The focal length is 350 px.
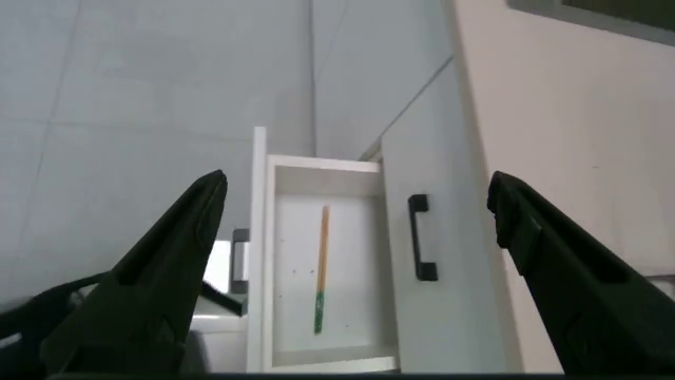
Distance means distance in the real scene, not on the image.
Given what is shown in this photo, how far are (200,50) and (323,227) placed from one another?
804mm

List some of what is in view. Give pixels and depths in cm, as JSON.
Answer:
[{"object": "open drawer", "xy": [363, 306], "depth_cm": 62.5}]

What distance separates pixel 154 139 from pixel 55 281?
1.434 feet

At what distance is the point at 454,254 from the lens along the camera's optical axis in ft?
1.148

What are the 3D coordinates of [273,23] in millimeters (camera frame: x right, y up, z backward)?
(-206, 571, -1169)

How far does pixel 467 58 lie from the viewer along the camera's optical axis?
32.0 centimetres

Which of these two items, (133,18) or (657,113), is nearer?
(657,113)

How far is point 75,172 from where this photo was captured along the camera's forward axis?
93.8 cm

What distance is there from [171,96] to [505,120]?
1.010m

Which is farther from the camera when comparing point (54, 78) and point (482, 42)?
point (54, 78)

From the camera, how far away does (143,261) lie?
0.083m

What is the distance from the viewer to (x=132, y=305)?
7.1 centimetres

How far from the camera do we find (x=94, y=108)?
1.003m

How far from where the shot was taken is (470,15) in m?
0.340

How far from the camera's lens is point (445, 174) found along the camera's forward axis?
1.216 feet

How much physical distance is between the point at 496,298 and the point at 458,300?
3.07 inches

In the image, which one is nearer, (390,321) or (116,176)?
(390,321)

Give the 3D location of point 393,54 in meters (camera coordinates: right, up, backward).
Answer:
(0.091, 0.207, -0.520)
